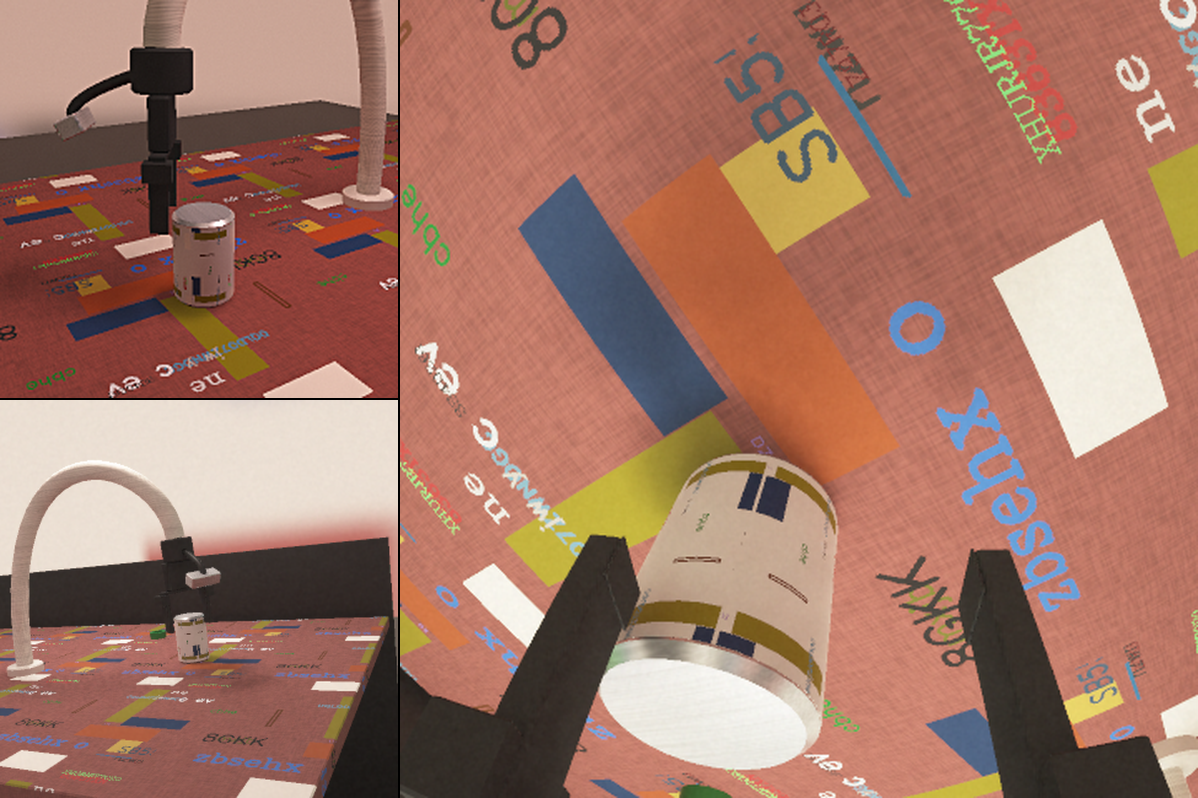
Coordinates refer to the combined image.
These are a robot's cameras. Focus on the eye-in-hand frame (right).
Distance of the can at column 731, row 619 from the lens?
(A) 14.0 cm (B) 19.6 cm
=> (A) 14.0 cm
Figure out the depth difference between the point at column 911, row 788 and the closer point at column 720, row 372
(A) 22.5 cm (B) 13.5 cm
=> (B) 13.5 cm
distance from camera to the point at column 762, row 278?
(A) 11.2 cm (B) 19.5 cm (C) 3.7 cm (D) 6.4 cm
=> (B) 19.5 cm
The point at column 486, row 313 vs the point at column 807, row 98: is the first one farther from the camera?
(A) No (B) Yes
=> (B) Yes
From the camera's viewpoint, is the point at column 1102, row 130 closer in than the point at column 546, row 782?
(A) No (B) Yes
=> (A) No
